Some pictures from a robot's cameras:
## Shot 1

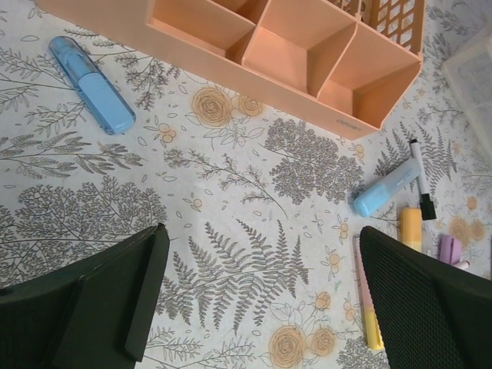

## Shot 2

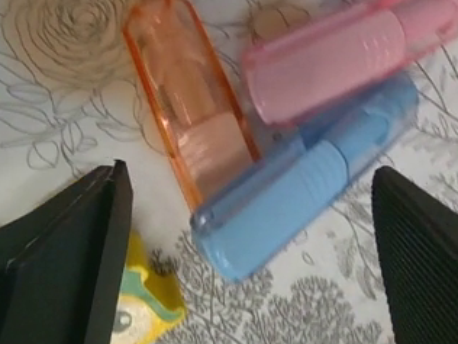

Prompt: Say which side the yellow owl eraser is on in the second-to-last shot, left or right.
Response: right

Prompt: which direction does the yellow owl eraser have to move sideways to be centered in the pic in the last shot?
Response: right

